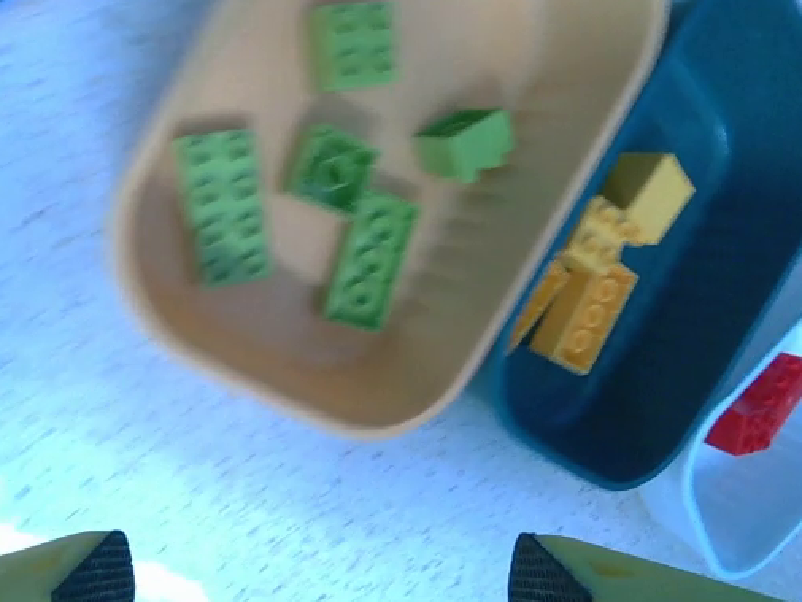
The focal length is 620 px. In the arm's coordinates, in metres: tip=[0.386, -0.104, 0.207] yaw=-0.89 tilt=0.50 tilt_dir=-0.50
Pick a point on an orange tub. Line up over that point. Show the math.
Orange tub: at (283, 377)
Spot straight below the gripper: (149, 341)
Error right in the picture: about 0.059 m
Error up in the picture: about -0.031 m
Picture right, in the arm's axes = (cos(yaw), sin(yaw)) = (cos(-0.89), sin(-0.89)) = (0.629, -0.777)
Picture up, in the arm's axes = (-sin(yaw), cos(yaw)) = (0.777, 0.629)
Move = error right * picture right + error up * picture up = 0.059 * (0.629, -0.777) + (-0.031) * (0.777, 0.629) = (0.013, -0.065) m
New position = tip + move = (0.386, -0.104) + (0.013, -0.065) = (0.399, -0.169) m
Length of the move = sqrt(0.013^2 + (-0.065)^2) = 0.066 m
Lined up before the move (within 0.02 m)? 0.066 >= 0.02, so no
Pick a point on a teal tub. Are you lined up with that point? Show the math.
Teal tub: at (742, 275)
Spot straight below the gripper: (149, 341)
Error right in the picture: about 0.342 m
Error up in the picture: about -0.008 m, ignoring height (the point only appears above the landing spot because of the viewpoint)
Picture right, in the arm's axes = (cos(yaw), sin(yaw)) = (cos(-0.89), sin(-0.89)) = (0.629, -0.777)
Picture up, in the arm's axes = (-sin(yaw), cos(yaw)) = (0.777, 0.629)
Move = error right * picture right + error up * picture up = 0.342 * (0.629, -0.777) + (-0.008) * (0.777, 0.629) = (0.209, -0.271) m
New position = tip + move = (0.386, -0.104) + (0.209, -0.271) = (0.595, -0.375) m
Length of the move = sqrt(0.209^2 + (-0.271)^2) = 0.342 m
Lined up (within 0.02 m)? 0.342 >= 0.02, so no
